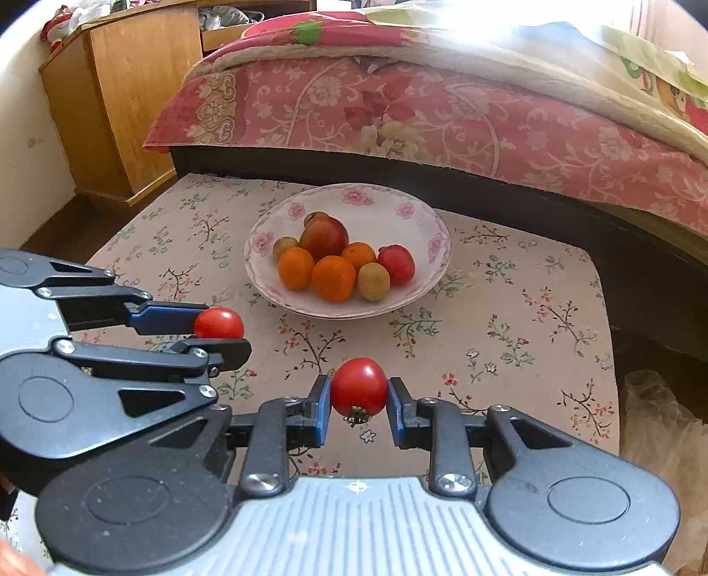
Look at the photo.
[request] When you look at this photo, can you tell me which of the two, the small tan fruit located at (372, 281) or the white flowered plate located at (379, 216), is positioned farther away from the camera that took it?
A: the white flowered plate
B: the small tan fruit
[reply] A
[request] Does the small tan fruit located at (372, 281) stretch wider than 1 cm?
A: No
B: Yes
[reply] B
